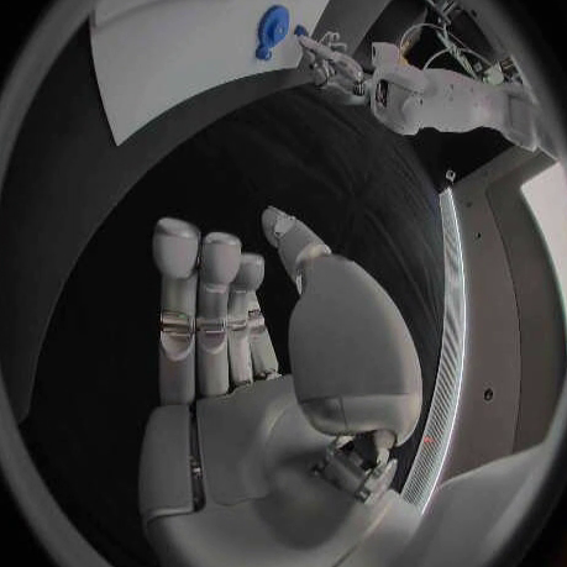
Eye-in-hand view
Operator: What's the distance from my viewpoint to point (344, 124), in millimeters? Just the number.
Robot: 1023
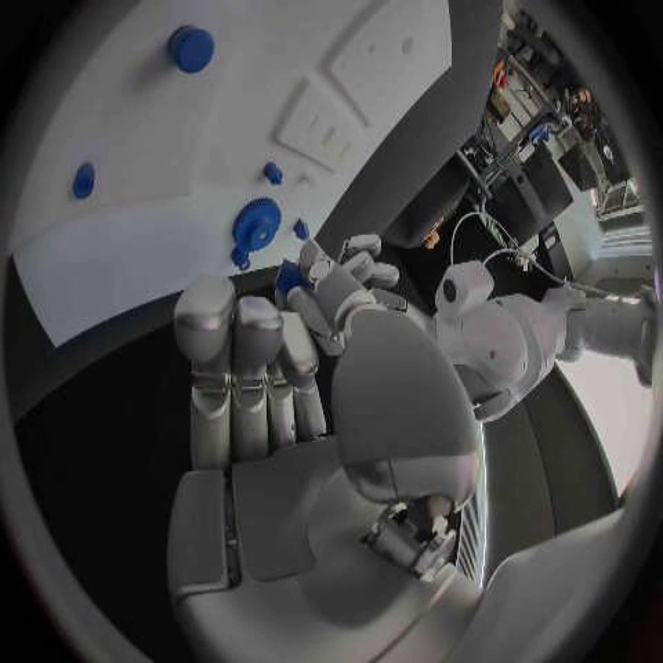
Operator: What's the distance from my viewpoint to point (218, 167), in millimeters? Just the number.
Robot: 113
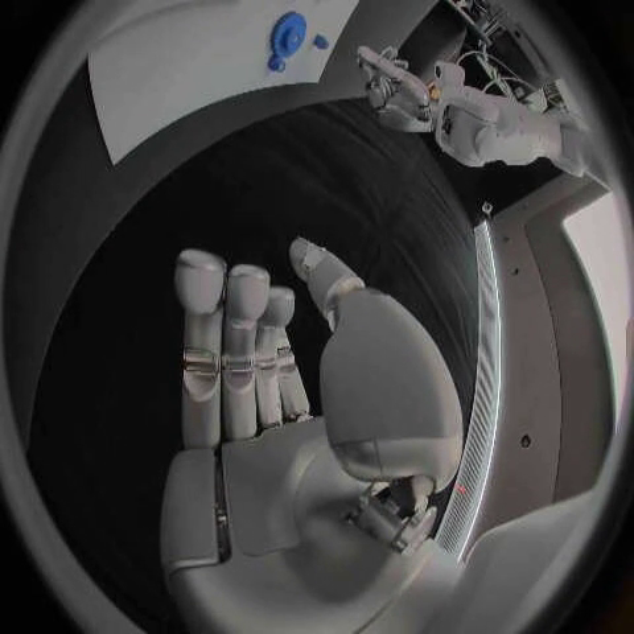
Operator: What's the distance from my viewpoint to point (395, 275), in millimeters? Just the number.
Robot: 908
